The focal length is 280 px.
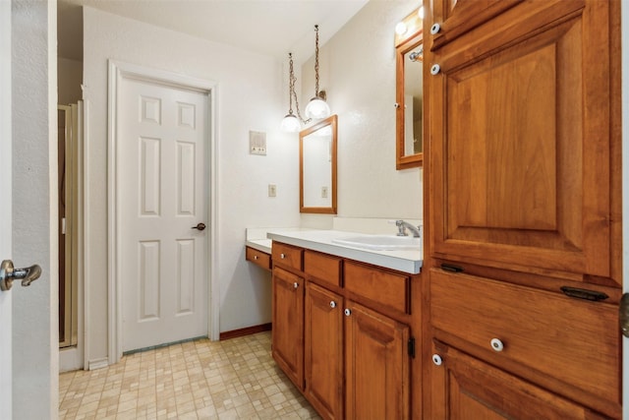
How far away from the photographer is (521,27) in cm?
63

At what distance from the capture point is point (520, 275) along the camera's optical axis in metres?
0.64

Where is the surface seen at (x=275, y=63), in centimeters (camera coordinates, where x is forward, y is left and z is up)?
(254, 35, 131)

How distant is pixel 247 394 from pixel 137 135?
6.29ft

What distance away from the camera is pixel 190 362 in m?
1.96

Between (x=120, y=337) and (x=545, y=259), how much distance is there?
2.44 metres

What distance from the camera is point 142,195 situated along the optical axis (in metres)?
2.12

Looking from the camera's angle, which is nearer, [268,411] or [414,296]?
[414,296]

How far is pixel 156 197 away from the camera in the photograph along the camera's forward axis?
2.17 meters

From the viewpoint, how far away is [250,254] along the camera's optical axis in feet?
7.61

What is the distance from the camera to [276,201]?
254cm

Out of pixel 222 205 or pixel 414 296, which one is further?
pixel 222 205

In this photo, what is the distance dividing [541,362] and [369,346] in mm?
553

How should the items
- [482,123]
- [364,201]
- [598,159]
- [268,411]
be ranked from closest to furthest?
[598,159], [482,123], [268,411], [364,201]

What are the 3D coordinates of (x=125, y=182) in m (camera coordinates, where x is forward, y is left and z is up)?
(2.07, 1.38, 0.20)

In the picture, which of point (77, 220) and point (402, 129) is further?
point (77, 220)

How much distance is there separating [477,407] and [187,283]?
2112 millimetres

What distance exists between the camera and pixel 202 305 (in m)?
2.32

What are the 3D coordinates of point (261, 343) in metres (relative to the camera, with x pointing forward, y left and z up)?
(2.25, 0.42, -1.06)

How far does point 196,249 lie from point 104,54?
1.50 metres

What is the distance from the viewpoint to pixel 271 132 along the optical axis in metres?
2.53

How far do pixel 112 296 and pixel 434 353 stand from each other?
208 cm

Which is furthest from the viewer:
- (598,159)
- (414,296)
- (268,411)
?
(268,411)
